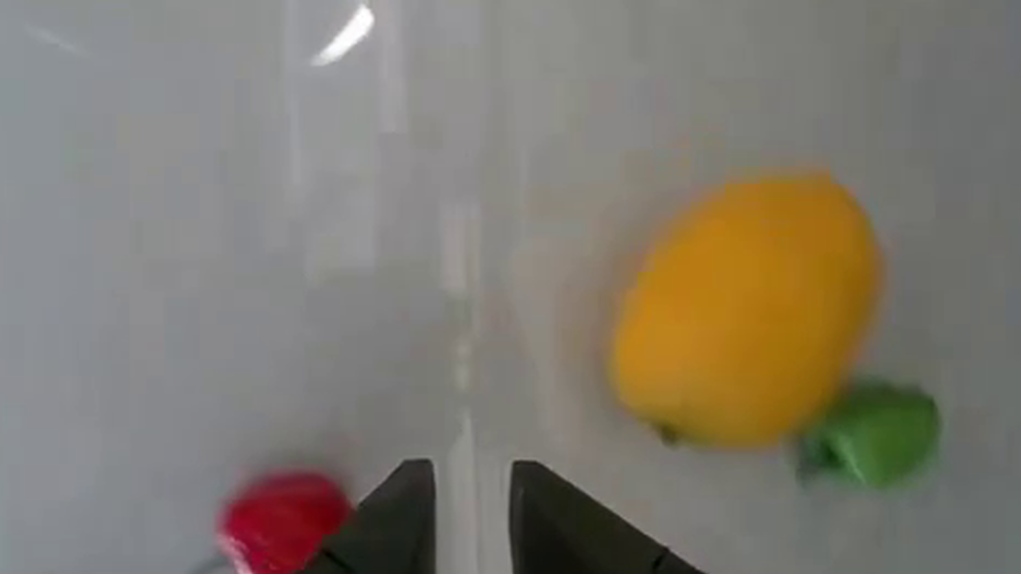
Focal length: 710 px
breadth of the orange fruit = 55 mm.
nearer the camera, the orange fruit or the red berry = The orange fruit.
